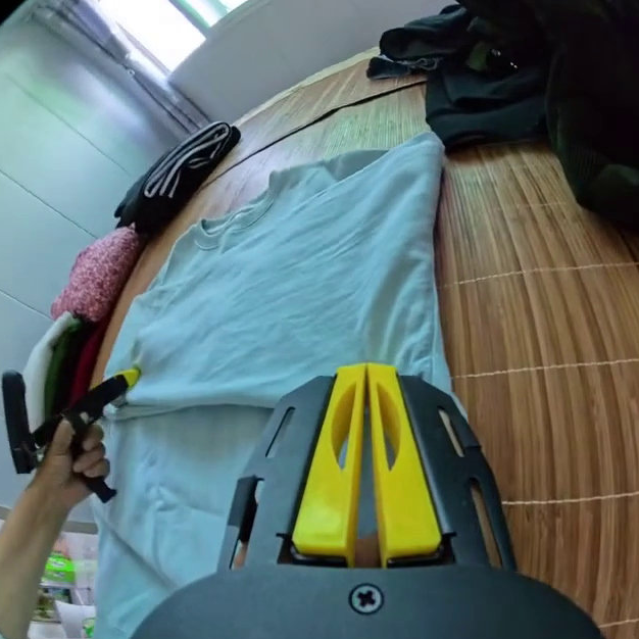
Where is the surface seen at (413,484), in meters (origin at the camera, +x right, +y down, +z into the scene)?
(0.024, 0.042, 0.062)

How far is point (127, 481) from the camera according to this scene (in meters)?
0.269

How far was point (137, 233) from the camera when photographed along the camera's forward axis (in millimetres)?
784

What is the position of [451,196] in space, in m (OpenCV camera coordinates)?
(0.101, -0.105, 0.208)

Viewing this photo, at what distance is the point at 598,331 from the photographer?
0.326 ft

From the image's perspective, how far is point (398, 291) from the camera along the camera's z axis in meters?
0.165

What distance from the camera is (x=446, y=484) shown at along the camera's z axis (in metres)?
0.059

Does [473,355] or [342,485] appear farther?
[473,355]

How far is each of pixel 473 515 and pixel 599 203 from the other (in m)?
0.187

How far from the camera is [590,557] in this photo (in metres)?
0.050

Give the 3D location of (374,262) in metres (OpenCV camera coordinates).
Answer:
(0.035, -0.038, 0.187)

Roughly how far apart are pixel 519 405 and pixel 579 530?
6.6cm

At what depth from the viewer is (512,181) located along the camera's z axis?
0.604 feet

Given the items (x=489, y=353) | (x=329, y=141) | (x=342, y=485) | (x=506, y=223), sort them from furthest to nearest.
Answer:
(x=329, y=141), (x=506, y=223), (x=489, y=353), (x=342, y=485)

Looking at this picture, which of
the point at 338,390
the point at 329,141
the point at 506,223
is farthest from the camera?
the point at 329,141

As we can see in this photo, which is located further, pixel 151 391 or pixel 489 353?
pixel 151 391

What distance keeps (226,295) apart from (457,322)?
0.684 feet

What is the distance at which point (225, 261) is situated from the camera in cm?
32.6

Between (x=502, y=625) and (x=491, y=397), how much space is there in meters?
0.109

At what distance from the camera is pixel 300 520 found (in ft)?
0.189

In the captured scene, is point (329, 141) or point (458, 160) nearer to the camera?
point (458, 160)

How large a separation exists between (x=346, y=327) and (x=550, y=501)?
0.145 meters

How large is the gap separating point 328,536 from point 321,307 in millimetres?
153
